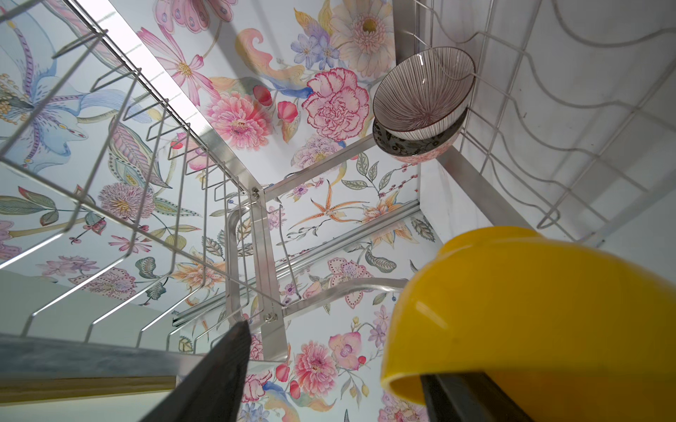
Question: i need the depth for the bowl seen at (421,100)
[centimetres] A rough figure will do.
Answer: ~31 cm

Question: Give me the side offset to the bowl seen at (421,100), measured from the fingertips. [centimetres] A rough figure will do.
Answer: right by 12 cm

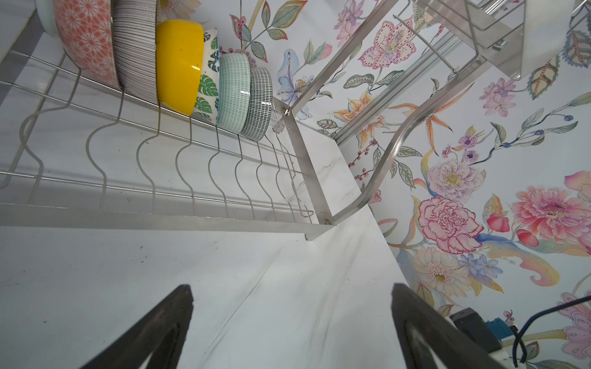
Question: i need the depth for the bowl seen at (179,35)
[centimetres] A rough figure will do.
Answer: ~23 cm

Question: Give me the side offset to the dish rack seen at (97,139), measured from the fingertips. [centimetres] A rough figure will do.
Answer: left by 22 cm

